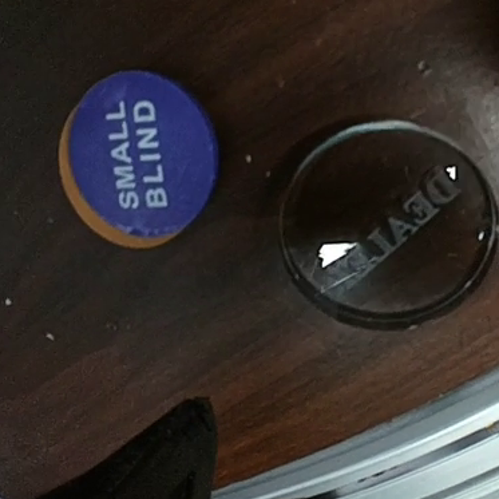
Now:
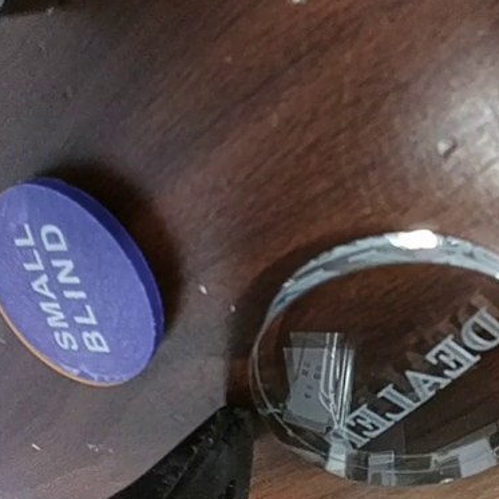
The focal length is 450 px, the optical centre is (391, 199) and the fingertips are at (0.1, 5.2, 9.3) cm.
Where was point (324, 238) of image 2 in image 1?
[340, 121]
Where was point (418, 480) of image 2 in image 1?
[390, 324]
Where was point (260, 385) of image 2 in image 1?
[282, 231]
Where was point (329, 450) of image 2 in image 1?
[327, 290]
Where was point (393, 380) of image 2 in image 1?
[379, 225]
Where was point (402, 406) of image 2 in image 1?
[383, 249]
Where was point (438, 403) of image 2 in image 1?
[408, 250]
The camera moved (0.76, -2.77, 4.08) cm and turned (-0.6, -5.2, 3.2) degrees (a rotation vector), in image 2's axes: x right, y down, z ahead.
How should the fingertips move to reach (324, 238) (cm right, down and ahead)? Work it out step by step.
In image 1: (340, 121)
Lens distortion: small
Without the rotation = (340, 121) rotated by (0.6, 5.2, -3.2) degrees = (377, 118)
Disparity in y = 118 - 238 = -120 px
Pixels from centre = 118 - 199 = -81 px
Depth = (focal length * move down - pixels from centre * move ahead) / disparity = (450 * (-2.77) - (-81) * 4.08) / (-120) = (-1246.5 - (-330.48)) / (-120) = -916.02 / (-120) = 7.6 cm
Right of the camera = (x - centre x) * depth / focal length = (324 - 391) * 7.6 / 450 = -1.1 cm
Down from the camera = (y - centre y) * depth / focal length = (238 - 199) * 7.6 / 450 = 0.7 cm
Offset = (right, down, depth) - fingertips = (-1.1, 0.7, 7.6) - (0.1, 5.2, 9.3) = (-1.2, -4.5, -1.7) cm
Between the fingers? no
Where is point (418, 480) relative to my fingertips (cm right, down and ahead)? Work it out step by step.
In image 1: (390, 324)
Lens distortion: too large to triangulate
Depth by eye ~ 8.7 cm
Right of the camera ~ 0.6 cm
Down from the camera ~ 6.2 cm
Offset = (right, down, depth) - fingertips = (0.6, 6.2, 8.7) - (0.1, 5.2, 9.3) = (0.5, 1.0, -0.6) cm
Between the fingers? yes
